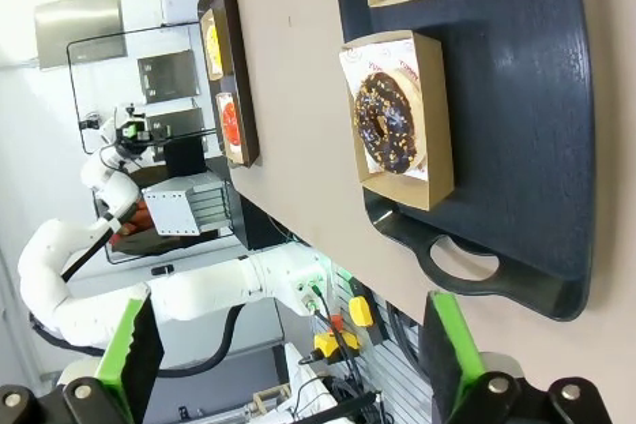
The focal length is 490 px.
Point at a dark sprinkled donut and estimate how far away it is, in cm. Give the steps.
Pixel: (382, 109)
Edges: (372, 74), (397, 172)
Size in the image = sqrt((397 - 372)^2 + (172 - 74)^2) = 101 px
Actual size: about 9.1 cm
Distance from the camera = focal length * actual size / size in the image = 490 * 9.1 / 101 = 44.1 cm
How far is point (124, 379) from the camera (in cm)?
10.2
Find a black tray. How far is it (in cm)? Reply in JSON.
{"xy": [510, 27], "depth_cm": 30.4}
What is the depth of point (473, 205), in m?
0.384
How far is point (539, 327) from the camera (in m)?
0.332
